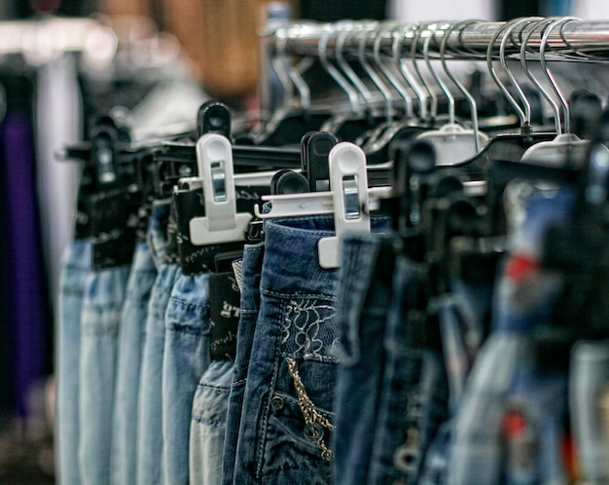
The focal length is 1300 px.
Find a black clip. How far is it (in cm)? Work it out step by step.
Pixel: (213, 119)
Edges: (197, 115), (230, 124)
Size in the image = sqrt((230 - 197)^2 + (124 - 115)^2) = 34 px
Physical size: about 2.2 cm
Distance = focal length * physical size / size in the image = 1300 * 2.2 / 34 = 84.1 cm
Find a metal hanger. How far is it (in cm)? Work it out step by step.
Pixel: (449, 131)
Edges: (428, 25), (459, 162)
Size in the image = sqrt((459 - 428)^2 + (162 - 25)^2) = 140 px
Physical size: about 8.9 cm
Distance = focal length * physical size / size in the image = 1300 * 8.9 / 140 = 82.6 cm
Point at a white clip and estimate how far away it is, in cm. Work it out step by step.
Pixel: (345, 200)
Edges: (336, 267), (353, 144)
Size in the image = sqrt((353 - 336)^2 + (267 - 144)^2) = 124 px
Physical size: about 6.9 cm
Distance = focal length * physical size / size in the image = 1300 * 6.9 / 124 = 72.3 cm
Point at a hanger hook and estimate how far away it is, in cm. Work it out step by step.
Pixel: (456, 80)
Edges: (449, 24), (478, 151)
Size in the image = sqrt((478 - 449)^2 + (151 - 24)^2) = 130 px
Physical size: about 8.2 cm
Distance = focal length * physical size / size in the image = 1300 * 8.2 / 130 = 82.0 cm
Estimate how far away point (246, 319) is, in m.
0.744
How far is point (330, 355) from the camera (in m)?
0.735
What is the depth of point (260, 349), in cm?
73.2
